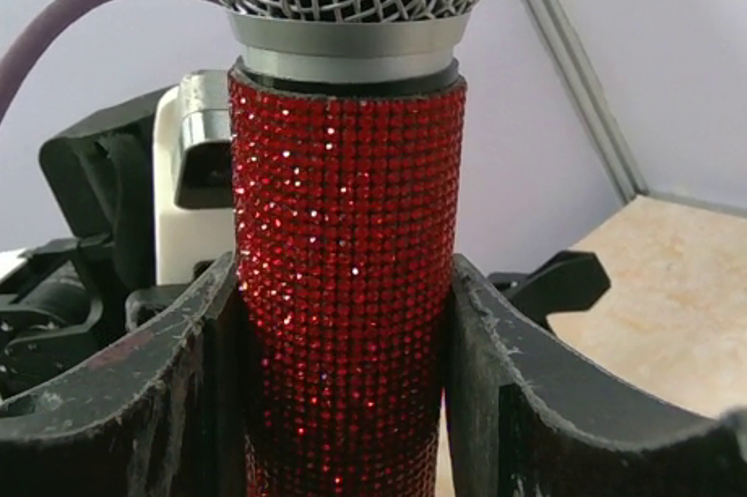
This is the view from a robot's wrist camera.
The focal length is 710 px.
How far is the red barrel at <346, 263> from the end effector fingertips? 4.1 cm
